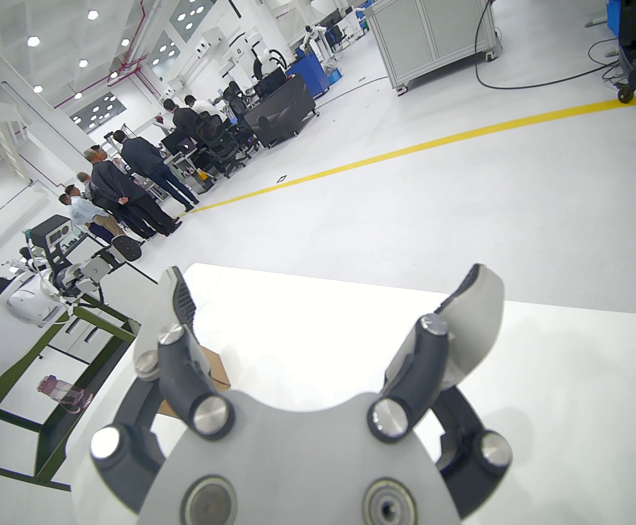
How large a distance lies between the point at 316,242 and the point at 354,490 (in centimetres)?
157.4

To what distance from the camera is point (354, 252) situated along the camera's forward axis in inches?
53.59

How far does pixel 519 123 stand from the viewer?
1.314 meters

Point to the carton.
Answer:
(214, 366)

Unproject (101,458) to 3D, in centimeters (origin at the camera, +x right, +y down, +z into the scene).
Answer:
(-5.3, 5.3, 5.2)

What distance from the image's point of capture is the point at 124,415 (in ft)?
0.215

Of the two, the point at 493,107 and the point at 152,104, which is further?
the point at 152,104

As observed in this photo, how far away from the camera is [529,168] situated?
1.072 m

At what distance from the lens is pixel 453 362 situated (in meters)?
0.072

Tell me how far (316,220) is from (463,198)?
96.1cm

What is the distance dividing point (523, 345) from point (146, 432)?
303 millimetres

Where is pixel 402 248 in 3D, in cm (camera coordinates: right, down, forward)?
(46.4, -0.5, 118.8)

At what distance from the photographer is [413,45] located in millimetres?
2061

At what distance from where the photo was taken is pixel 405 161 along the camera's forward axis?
1.677 meters

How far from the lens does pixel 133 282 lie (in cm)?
144.7

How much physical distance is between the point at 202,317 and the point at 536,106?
2139 mm

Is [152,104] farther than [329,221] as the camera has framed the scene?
Yes

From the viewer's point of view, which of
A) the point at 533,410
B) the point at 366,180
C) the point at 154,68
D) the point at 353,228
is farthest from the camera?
the point at 154,68
